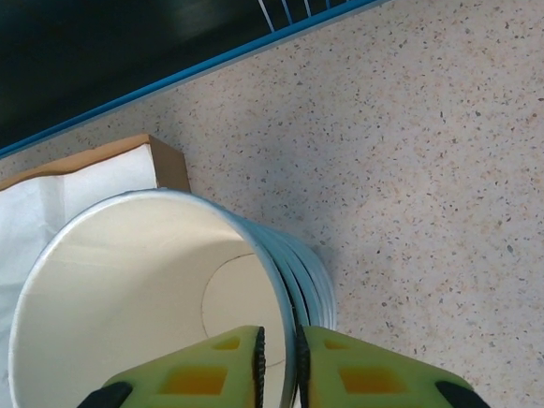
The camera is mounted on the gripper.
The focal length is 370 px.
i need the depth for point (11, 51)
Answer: 29.4 centimeters, roughly.
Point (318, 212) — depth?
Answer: The depth is 30.2 centimeters.
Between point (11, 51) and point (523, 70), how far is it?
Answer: Somewhere around 40.4 centimeters.
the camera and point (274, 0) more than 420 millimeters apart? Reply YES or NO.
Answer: NO
